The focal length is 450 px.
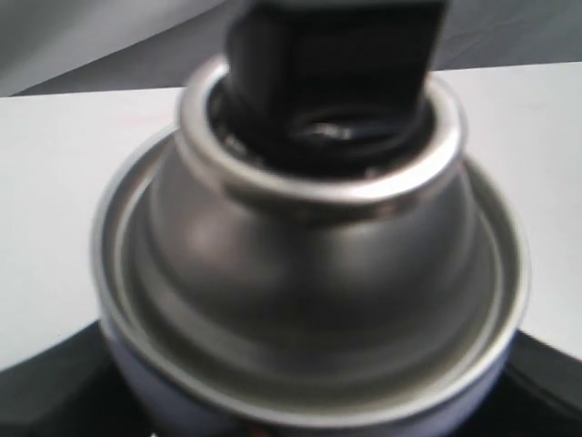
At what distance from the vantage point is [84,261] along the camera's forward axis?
25.0 centimetres

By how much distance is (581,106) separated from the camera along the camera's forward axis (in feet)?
1.224

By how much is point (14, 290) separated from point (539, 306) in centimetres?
27.6

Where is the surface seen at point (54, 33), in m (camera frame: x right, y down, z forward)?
(-0.292, -0.205, 0.562)

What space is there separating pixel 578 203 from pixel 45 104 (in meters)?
0.391

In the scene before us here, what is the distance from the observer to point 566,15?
27.35 inches

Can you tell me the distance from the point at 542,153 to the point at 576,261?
100 mm

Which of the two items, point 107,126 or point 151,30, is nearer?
point 107,126

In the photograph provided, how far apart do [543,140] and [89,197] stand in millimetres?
325

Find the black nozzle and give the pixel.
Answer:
[336, 55]

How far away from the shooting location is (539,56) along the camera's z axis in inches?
29.46

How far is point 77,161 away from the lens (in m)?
0.308

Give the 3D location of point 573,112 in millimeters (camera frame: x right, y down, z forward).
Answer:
(231, -70, 367)

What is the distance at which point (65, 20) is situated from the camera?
0.554 m

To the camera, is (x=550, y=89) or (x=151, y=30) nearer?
(x=550, y=89)

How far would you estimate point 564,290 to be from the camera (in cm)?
24.6

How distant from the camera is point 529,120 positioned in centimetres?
35.8

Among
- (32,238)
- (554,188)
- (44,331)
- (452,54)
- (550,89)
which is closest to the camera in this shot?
(44,331)
